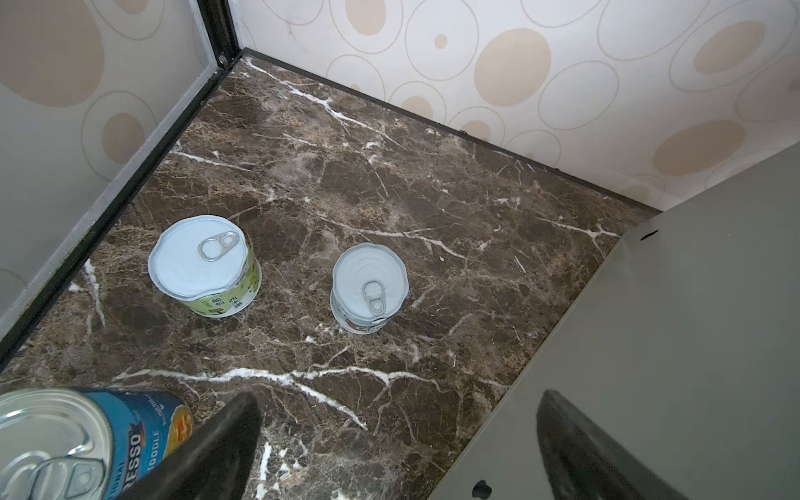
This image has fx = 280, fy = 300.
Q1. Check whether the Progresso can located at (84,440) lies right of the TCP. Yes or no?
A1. no

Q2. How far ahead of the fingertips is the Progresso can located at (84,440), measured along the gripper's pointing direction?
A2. 3.1 cm

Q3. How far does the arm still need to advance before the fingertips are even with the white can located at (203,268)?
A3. 15.0 cm

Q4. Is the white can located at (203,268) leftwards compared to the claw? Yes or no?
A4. yes

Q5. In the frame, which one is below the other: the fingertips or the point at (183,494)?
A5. the point at (183,494)

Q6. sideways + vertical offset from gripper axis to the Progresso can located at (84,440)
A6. 16.4 cm to the left; 6.3 cm down

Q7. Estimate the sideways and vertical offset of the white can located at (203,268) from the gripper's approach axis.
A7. 16.3 cm to the left; 3.3 cm down

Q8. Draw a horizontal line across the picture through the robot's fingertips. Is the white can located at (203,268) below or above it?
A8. above

